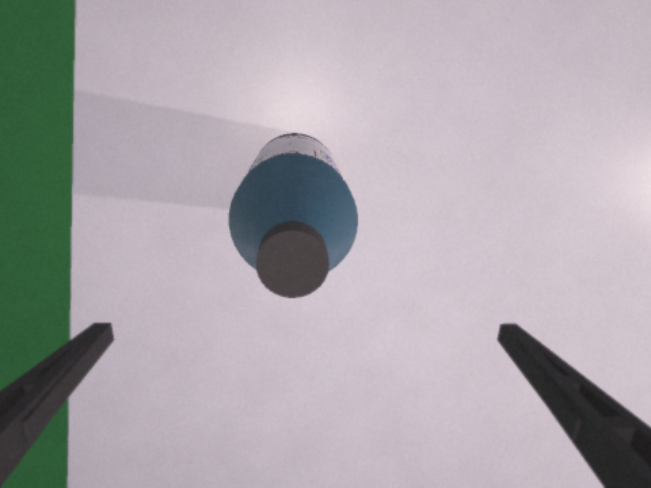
<question>Check: the bottle at pixel (293, 199) nearer than 300 mm to camera? Write 1 for yes and 0 for no.</question>
<answer>1</answer>
<question>Who's closer to the camera, pixel (65, 267) or pixel (361, 86)?</question>
<answer>Pixel (361, 86) is nearer the lens.</answer>
<question>Is pixel (498, 155) less than 140 mm from the camera? Write 1 for yes and 0 for no.</question>
<answer>0</answer>
<question>Give me the depth of pixel (486, 262).</question>
<answer>383 mm.</answer>
<question>How far back from the lens is pixel (242, 396)?</question>
<answer>Somewhere near 419 mm.</answer>
<question>How far is pixel (600, 357) from me, looking through this camera?</question>
<answer>Close to 430 mm.</answer>
<question>camera to pixel (411, 297) distance pls</question>
<answer>About 392 mm.</answer>
<question>Please give distance of pixel (65, 267) from pixel (411, 297).</question>
<answer>~1197 mm</answer>
